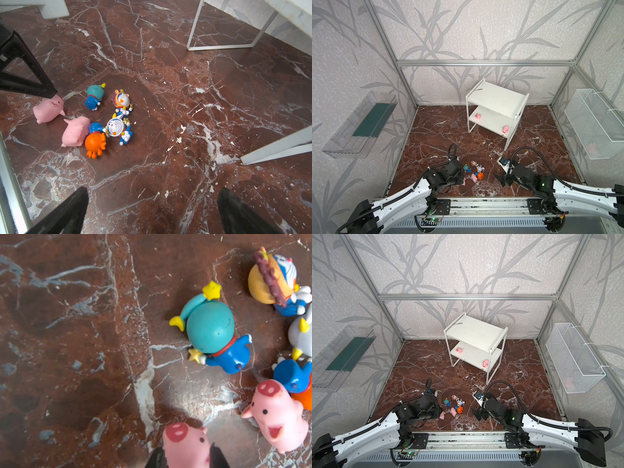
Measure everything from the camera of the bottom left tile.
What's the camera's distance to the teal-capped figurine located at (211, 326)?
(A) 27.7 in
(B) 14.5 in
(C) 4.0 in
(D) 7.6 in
(C)
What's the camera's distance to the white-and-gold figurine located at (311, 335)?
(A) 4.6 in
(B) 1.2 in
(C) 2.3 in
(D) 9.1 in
(A)
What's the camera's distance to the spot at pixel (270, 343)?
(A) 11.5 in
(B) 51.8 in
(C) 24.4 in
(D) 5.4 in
(D)
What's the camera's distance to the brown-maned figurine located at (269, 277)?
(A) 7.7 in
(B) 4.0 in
(B)
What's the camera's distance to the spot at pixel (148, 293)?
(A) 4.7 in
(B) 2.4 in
(A)
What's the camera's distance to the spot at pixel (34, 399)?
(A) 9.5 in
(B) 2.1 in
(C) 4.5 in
(C)
